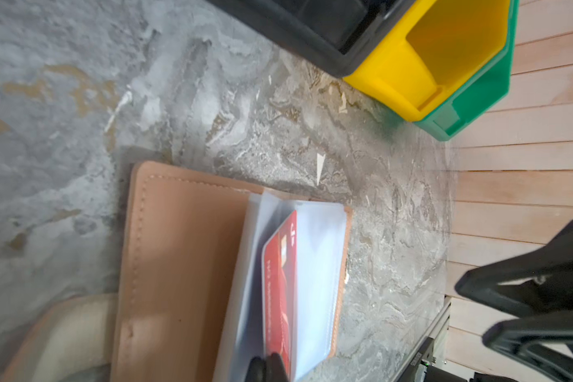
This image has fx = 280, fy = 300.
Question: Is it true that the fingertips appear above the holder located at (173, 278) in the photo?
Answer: no

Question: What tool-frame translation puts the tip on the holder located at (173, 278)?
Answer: left: 34 mm / up: 21 mm / forward: 18 mm

